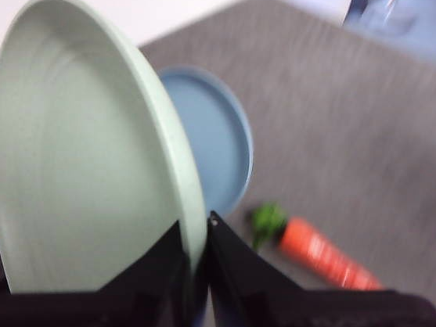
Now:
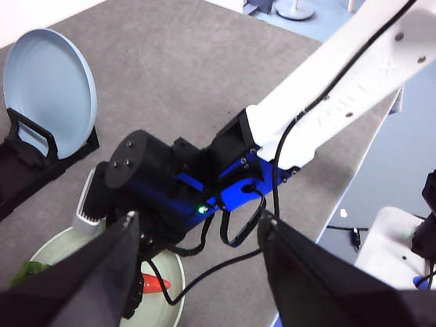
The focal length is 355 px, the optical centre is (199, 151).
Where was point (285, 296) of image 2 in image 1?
on the gripper
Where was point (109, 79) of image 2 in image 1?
hidden
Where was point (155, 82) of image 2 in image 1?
[285, 122]
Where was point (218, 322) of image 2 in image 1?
out of view
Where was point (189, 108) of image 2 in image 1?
[331, 164]
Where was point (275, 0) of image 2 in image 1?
[370, 0]
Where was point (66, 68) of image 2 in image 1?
[210, 119]
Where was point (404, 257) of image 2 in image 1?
out of view
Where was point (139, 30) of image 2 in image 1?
[259, 50]
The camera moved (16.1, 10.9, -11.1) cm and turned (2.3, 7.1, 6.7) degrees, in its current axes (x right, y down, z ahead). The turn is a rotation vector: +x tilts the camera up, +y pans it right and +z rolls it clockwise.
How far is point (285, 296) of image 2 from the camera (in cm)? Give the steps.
Match in image 1: it moves with the camera, so can't triangulate
Depth: about 10.5 cm
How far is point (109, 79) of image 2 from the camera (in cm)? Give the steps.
Match in image 1: hidden, so can't triangulate
Depth: about 75.5 cm
